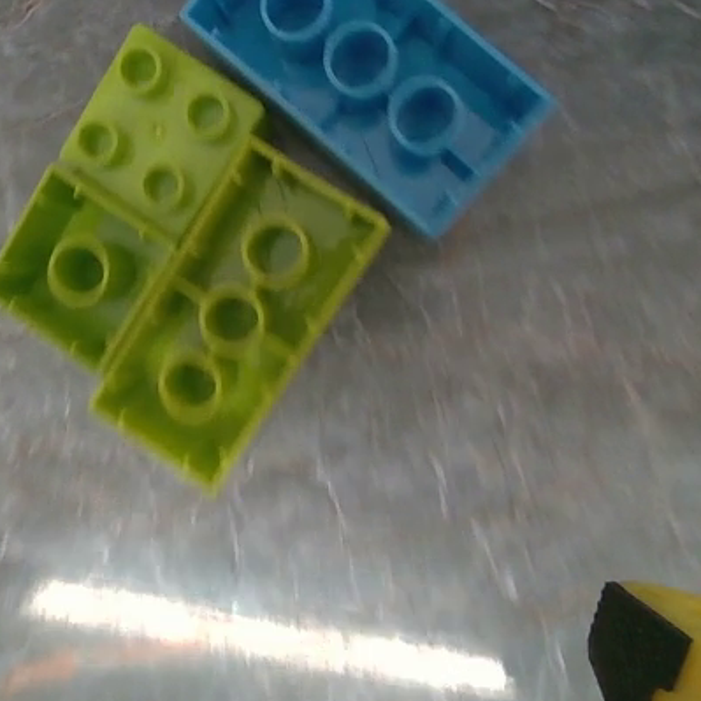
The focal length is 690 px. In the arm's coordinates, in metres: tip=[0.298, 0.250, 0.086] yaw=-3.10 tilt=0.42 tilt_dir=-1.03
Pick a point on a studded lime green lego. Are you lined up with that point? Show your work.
Studded lime green lego: at (281, 246)
Where the gripper would land: (314, 484)
Offset right in the image ~ -0.005 m
Offset up in the image ~ 0.053 m
Image right, in the arm's axes = (cos(yaw), sin(yaw)) = (cos(-3.10), sin(-3.10)) = (-0.999, -0.042)
Image up, in the arm's axes = (-sin(yaw), cos(yaw)) = (0.042, -0.999)
Move = offset right * image right + offset up * image up = -0.005 * (-0.999, -0.042) + 0.053 * (0.042, -0.999) = (0.007, -0.053) m
Goal = tip + move = (0.298, 0.250) + (0.007, -0.053) = (0.305, 0.197) m
Length of the move = sqrt(0.007**2 + (-0.053)**2) = 0.053 m
Lined up (within 0.02 m)? 0.053 >= 0.02, so no
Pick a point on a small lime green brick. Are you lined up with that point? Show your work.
Small lime green brick: at (164, 125)
Where the gripper would land: (314, 484)
Offset right in the image ~ -0.028 m
Offset up in the image ~ 0.077 m
Image right, in the arm's axes = (cos(yaw), sin(yaw)) = (cos(-3.10), sin(-3.10)) = (-0.999, -0.042)
Image up, in the arm's axes = (-sin(yaw), cos(yaw)) = (0.042, -0.999)
Move = offset right * image right + offset up * image up = -0.028 * (-0.999, -0.042) + 0.077 * (0.042, -0.999) = (0.031, -0.076) m
Goal = tip + move = (0.298, 0.250) + (0.031, -0.076) = (0.329, 0.174) m
Length of the move = sqrt(0.031**2 + (-0.076)**2) = 0.082 m
Lined up (within 0.02 m)? 0.082 >= 0.02, so no
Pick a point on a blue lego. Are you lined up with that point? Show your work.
Blue lego: at (362, 58)
Where the gripper would land: (314, 484)
Offset right in the image ~ 0.012 m
Offset up in the image ~ 0.088 m
Image right, in the arm's axes = (cos(yaw), sin(yaw)) = (cos(-3.10), sin(-3.10)) = (-0.999, -0.042)
Image up, in the arm's axes = (-sin(yaw), cos(yaw)) = (0.042, -0.999)
Move = offset right * image right + offset up * image up = 0.012 * (-0.999, -0.042) + 0.088 * (0.042, -0.999) = (-0.008, -0.088) m
Goal = tip + move = (0.298, 0.250) + (-0.008, -0.088) = (0.290, 0.162) m
Length of the move = sqrt((-0.008)**2 + (-0.088)**2) = 0.088 m
Lined up (within 0.02 m)? 0.088 >= 0.02, so no
